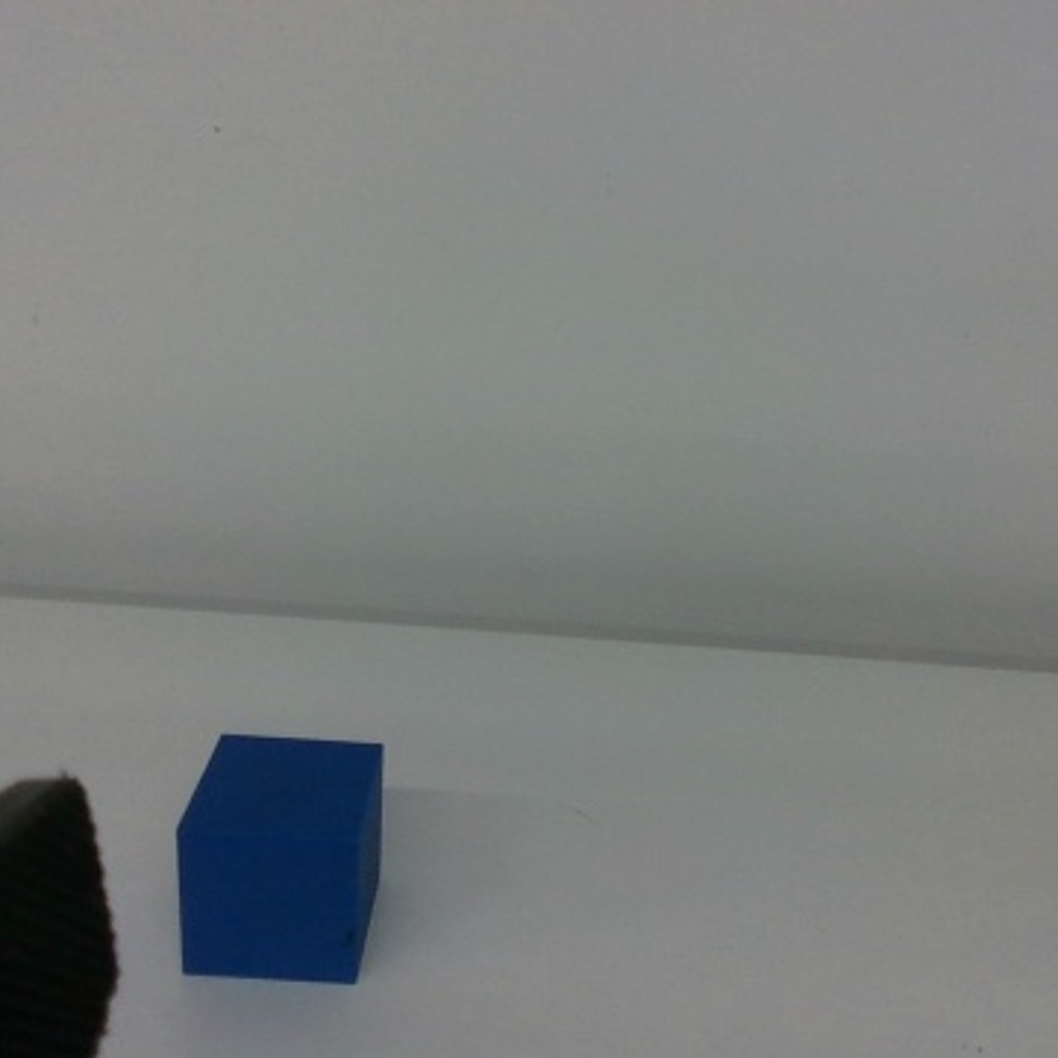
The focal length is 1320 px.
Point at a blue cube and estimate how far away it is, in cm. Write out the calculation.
Position in the image: (283, 856)
Endpoints: (271, 976), (285, 739)
Size in pixels = √((285 - 271)² + (976 - 739)²) = 237 px
Real size ≈ 6.9 cm
Depth = focal length × real size / size in pixels = 1320 × 6.9 / 237 = 38.4 cm
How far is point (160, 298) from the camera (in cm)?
60.3
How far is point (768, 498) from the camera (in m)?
0.643
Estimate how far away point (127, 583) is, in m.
0.658
